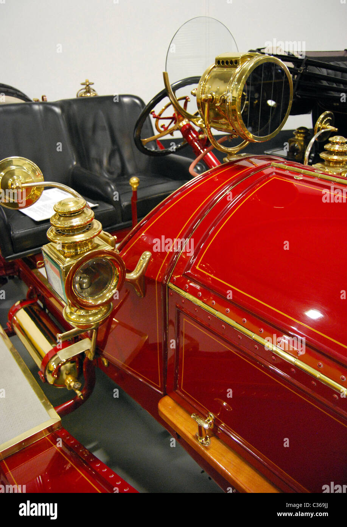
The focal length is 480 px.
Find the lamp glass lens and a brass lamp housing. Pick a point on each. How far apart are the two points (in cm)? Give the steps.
Lamp glass lens: at (265, 99), depth: about 117.6 cm
Brass lamp housing: at (79, 257), depth: about 96.5 cm
Gap in the image plane: about 57.1 cm
Depth gap = 117.6 - 96.5 = 21.1 cm
Total distance = sqrt(gap in the image plane^2 + depth gap^2) = sqrt(57.1^2 + 21.1^2) = 60.9 cm
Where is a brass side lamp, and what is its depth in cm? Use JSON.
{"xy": [241, 98], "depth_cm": 112.7}
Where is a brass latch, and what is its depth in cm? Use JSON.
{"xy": [203, 428], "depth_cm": 101.5}
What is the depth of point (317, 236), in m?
0.95
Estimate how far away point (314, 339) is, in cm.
83.8
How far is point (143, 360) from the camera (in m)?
1.17
